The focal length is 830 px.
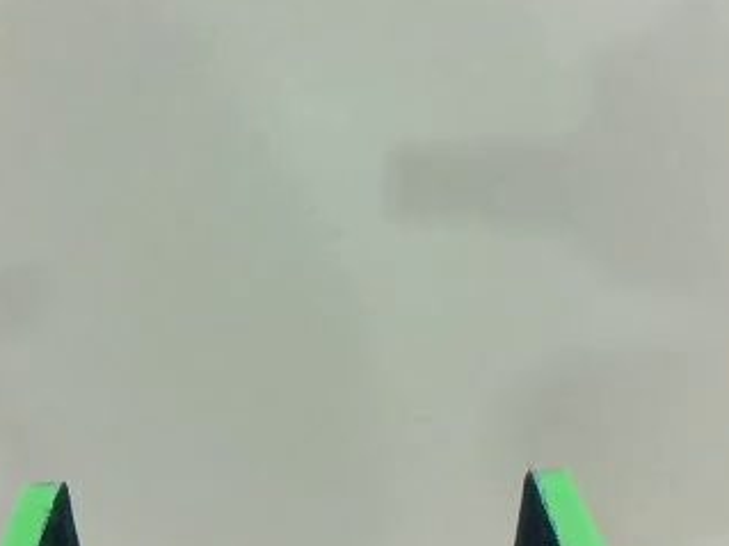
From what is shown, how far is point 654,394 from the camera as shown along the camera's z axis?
369 mm

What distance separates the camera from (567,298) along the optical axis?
1.186 ft

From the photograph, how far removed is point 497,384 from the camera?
1.237 feet

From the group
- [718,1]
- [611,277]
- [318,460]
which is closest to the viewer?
[718,1]

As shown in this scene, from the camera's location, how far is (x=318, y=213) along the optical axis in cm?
36.5

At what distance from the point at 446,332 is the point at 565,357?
5.5cm

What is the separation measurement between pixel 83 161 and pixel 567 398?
0.822 feet

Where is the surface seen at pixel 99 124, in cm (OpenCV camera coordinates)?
(-12.1, -6.9, 36.5)

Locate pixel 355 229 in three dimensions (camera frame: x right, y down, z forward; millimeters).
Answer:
(-4, -19, 365)

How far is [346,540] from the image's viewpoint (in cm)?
41.2

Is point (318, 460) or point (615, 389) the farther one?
point (318, 460)

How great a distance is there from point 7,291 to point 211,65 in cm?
15.9

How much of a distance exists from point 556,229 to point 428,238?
56 mm

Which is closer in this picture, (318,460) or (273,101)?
(273,101)

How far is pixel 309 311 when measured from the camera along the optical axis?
378 millimetres

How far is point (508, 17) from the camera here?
1.084 feet

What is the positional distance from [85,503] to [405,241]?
0.230m

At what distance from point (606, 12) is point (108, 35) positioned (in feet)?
0.715

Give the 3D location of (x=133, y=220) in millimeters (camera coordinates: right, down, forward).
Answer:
(-107, -24, 376)

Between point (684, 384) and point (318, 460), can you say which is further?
point (318, 460)

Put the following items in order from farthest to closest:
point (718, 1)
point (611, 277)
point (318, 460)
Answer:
point (318, 460) → point (611, 277) → point (718, 1)

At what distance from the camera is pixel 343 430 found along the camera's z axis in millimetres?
394

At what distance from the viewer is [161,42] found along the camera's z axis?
0.351m
